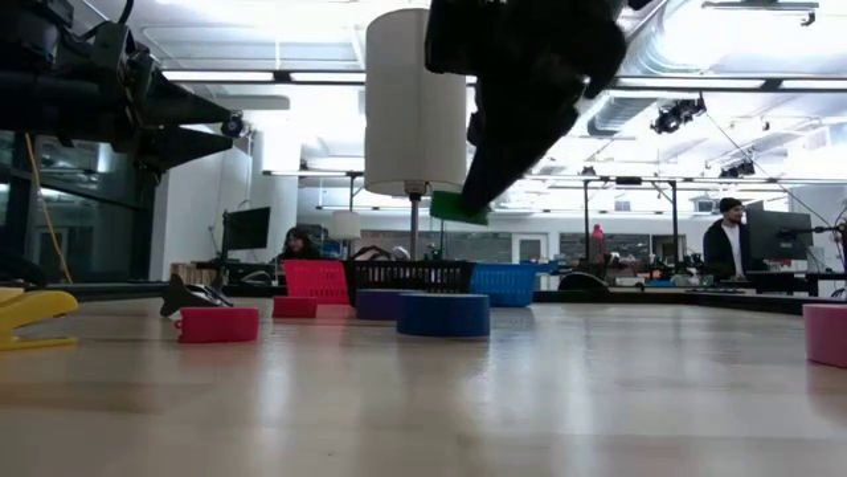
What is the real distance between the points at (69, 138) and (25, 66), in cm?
7.8
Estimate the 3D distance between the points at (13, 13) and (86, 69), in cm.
12.3
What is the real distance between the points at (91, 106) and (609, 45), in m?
0.43
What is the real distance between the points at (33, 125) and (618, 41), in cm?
47.4
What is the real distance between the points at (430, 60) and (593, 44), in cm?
13.6
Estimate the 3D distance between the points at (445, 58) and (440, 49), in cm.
1.2
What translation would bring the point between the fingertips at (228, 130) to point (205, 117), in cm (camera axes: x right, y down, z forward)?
-0.5, -0.3, -3.7
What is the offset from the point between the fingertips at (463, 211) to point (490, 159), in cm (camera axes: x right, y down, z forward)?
1.5, -3.1, -1.6
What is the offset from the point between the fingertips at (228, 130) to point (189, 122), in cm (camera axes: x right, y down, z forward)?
-1.8, 0.3, -4.1
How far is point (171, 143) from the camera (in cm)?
45.4
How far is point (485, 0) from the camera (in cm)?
27.1
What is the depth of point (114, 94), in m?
0.35
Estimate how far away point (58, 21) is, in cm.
40.9
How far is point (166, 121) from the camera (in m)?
0.40
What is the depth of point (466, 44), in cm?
27.8
